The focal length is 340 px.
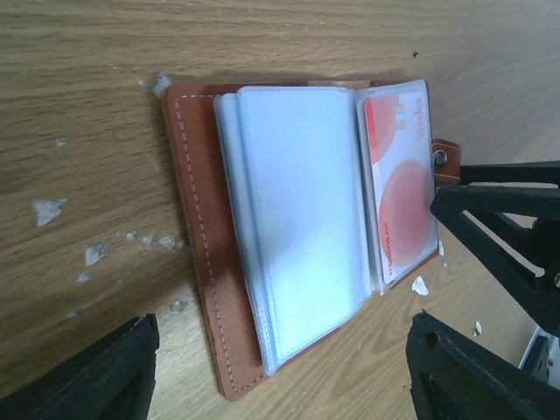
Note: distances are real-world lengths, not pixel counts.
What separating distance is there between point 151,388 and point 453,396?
0.252 ft

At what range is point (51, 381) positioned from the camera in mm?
61

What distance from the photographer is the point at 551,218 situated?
144 millimetres

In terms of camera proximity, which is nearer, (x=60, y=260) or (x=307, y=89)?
(x=60, y=260)

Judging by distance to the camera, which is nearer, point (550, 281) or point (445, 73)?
point (550, 281)

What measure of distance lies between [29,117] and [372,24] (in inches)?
5.87

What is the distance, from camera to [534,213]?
148 millimetres

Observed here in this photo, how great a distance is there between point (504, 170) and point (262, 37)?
16.0cm

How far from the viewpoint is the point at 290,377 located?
0.458ft

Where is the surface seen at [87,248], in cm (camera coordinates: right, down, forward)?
(-4.9, 0.9, 8.7)

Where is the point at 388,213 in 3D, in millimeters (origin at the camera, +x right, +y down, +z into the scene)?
(51, 0, 160)

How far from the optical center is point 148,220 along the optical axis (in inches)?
3.83

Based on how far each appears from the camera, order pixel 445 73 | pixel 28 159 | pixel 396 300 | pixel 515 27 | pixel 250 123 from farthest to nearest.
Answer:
pixel 515 27 > pixel 445 73 > pixel 396 300 > pixel 250 123 > pixel 28 159

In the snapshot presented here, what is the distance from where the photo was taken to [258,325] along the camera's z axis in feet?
0.380

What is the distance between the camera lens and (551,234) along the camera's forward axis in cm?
18.9

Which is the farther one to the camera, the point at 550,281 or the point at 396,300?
the point at 396,300

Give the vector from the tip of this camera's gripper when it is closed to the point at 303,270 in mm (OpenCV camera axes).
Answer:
(8, -13, 30)

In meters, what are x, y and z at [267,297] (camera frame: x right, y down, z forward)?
(-0.004, 0.028, 0.115)

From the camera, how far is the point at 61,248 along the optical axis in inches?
3.29

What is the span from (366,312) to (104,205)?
0.133 meters

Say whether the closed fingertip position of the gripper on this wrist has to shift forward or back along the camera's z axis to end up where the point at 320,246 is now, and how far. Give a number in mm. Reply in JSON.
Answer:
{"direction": "forward", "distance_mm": 36}

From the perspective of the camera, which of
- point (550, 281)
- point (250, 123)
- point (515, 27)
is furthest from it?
point (515, 27)

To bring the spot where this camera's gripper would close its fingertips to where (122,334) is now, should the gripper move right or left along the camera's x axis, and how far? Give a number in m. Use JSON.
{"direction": "left", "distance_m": 0.038}

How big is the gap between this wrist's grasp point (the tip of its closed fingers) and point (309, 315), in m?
0.036

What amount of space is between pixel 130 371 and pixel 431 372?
0.072 meters

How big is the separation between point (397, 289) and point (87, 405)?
6.46 inches

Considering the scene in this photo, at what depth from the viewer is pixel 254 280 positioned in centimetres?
11.2
